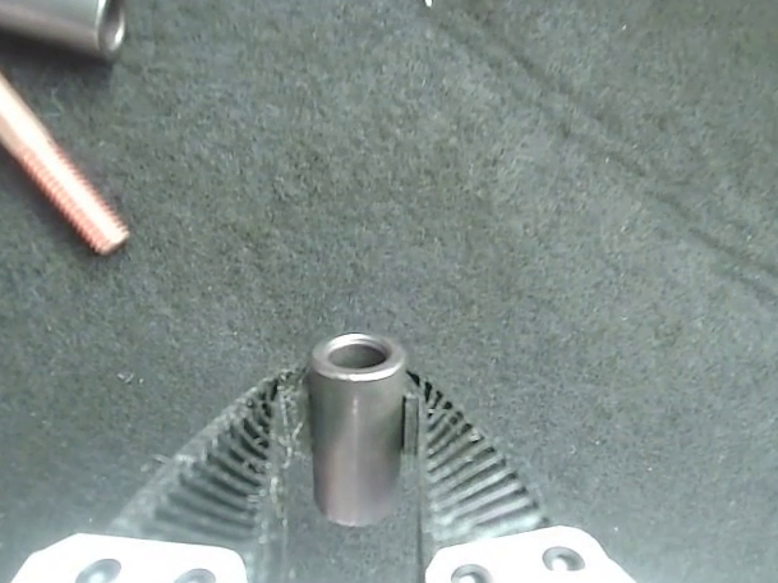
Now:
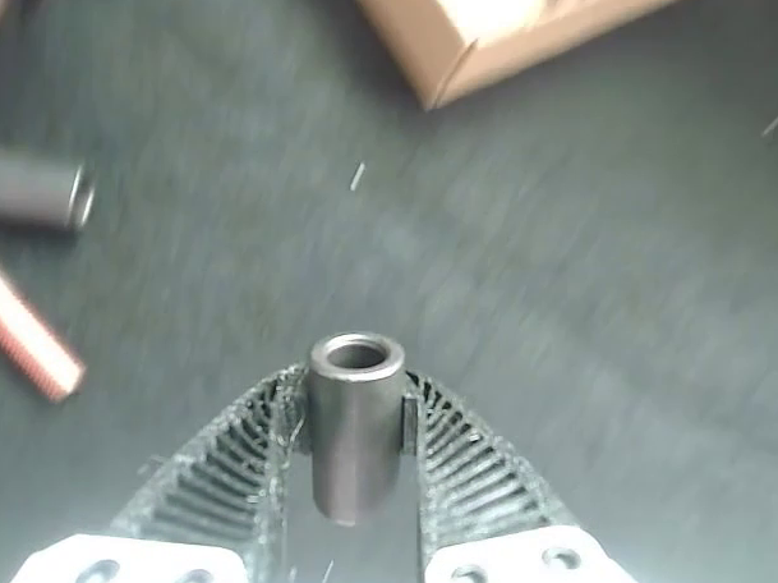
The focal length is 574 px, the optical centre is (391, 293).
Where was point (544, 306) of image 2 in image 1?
[635, 170]
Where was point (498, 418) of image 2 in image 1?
[571, 294]
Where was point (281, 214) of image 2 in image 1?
[337, 48]
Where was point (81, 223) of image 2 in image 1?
[112, 50]
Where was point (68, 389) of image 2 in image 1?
[116, 242]
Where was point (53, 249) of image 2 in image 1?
[84, 83]
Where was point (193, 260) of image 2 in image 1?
[238, 100]
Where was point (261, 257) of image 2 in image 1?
[314, 100]
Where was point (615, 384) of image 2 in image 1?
[705, 262]
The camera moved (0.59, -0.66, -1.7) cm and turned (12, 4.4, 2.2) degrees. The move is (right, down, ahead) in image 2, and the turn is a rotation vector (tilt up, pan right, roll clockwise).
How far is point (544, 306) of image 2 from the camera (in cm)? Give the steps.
In image 1: (635, 170)
Lens distortion: small
Corrected for the turn = (635, 170) rotated by (-12, -4.4, -2.2) degrees = (577, 286)
Disparity in x = 577 - 544 = 33 px
Pixels from centre = 577 - 391 = 186 px
Depth = (focal length * move right - pixels from centre * move ahead) / disparity = (574 * 0.59 - 186 * (-1.7)) / 33 = (338.66 - (-316.2)) / 33 = 654.86 / 33 = 19.8 cm
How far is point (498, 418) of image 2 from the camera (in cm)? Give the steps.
In image 1: (571, 294)
Lens distortion: small
Corrected for the turn = (571, 294) rotated by (-12, -4.4, -2.2) degrees = (529, 409)
Disparity in x = 529 - 498 = 31 px
Pixels from centre = 529 - 391 = 138 px
Depth = (focal length * move right - pixels from centre * move ahead) / disparity = (574 * 0.59 - 138 * (-1.7)) / 31 = (338.66 - (-234.6)) / 31 = 573.26 / 31 = 18.5 cm
